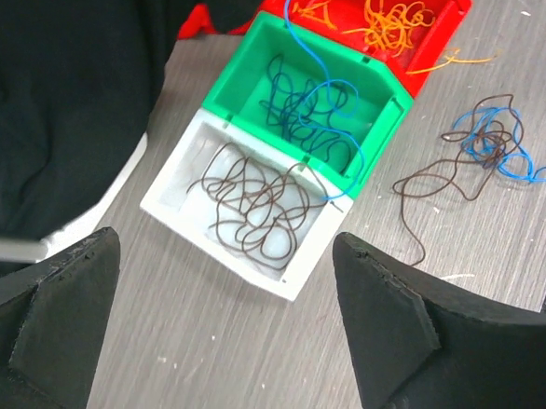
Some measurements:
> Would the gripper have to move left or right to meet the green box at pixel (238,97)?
Right
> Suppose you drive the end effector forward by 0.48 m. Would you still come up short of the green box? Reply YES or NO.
NO
